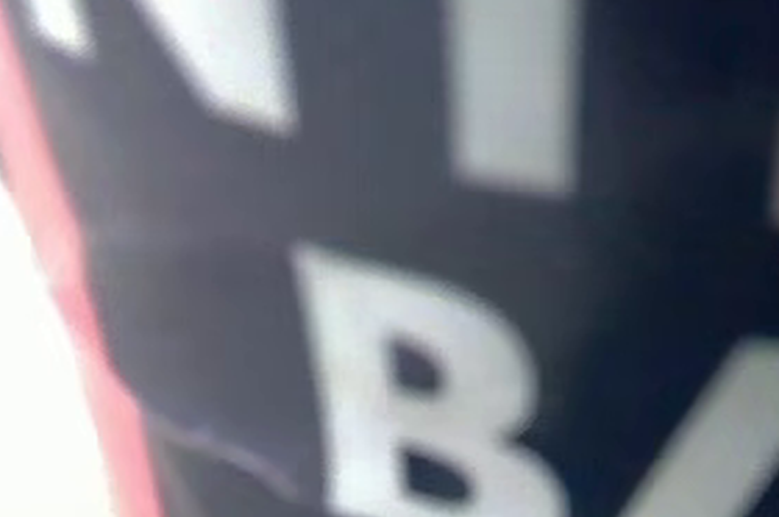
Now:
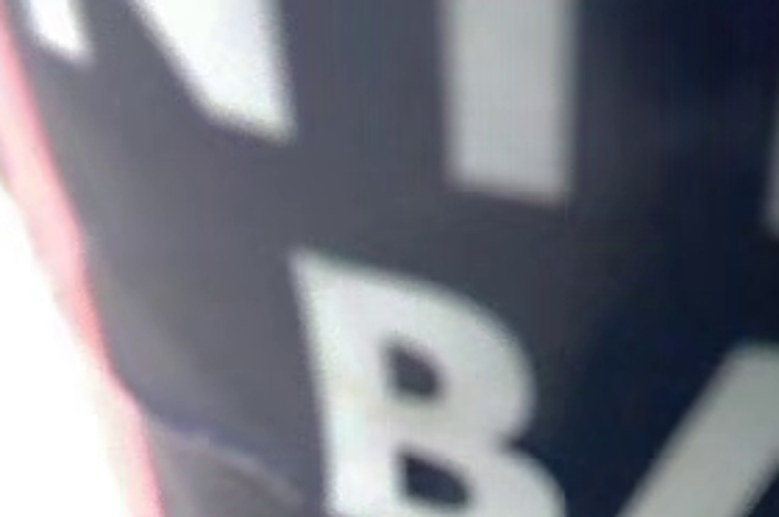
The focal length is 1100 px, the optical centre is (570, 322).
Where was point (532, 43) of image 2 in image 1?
moved
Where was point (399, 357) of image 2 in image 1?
moved
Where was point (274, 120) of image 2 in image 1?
moved
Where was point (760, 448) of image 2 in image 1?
moved
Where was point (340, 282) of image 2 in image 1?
moved
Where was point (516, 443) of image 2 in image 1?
moved
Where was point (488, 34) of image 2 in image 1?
moved
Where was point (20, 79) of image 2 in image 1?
on the gripper
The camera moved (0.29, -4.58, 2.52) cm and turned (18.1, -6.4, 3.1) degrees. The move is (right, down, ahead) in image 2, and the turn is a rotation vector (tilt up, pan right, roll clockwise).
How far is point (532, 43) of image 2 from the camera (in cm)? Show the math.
In image 1: it moved, so can't triangulate
Depth by eye ≈ 3.7 cm
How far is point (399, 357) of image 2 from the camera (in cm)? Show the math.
In image 1: it moved, so can't triangulate
Depth by eye ≈ 4.3 cm
